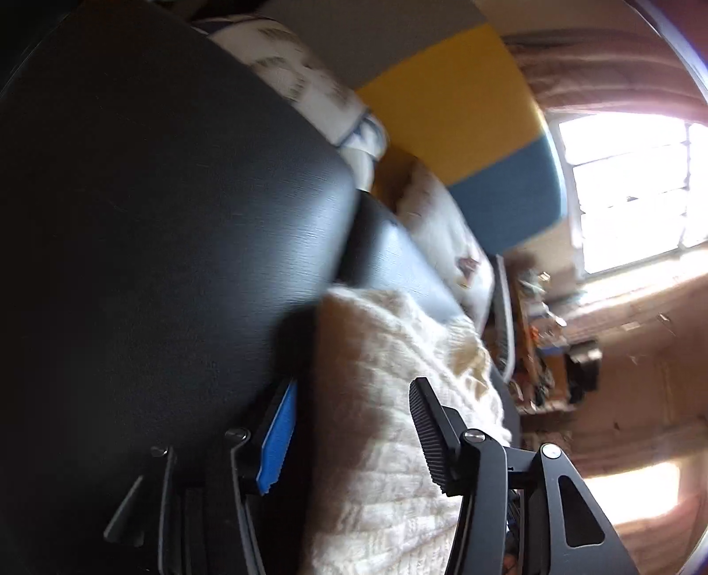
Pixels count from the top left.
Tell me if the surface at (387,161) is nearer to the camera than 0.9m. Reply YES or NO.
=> YES
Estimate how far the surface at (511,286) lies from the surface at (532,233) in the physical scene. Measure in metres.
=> 0.51
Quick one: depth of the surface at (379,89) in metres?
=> 0.52
